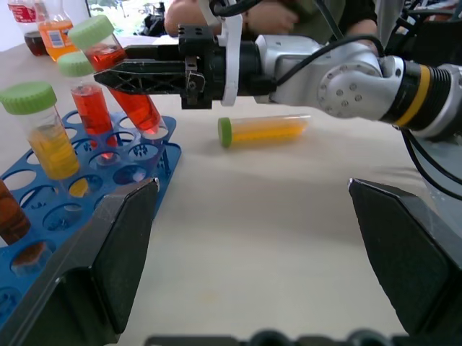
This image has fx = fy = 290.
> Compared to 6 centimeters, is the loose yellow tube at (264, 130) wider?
No
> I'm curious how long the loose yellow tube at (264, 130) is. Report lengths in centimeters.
11.3 centimeters
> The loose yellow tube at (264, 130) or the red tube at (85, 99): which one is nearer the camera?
The red tube
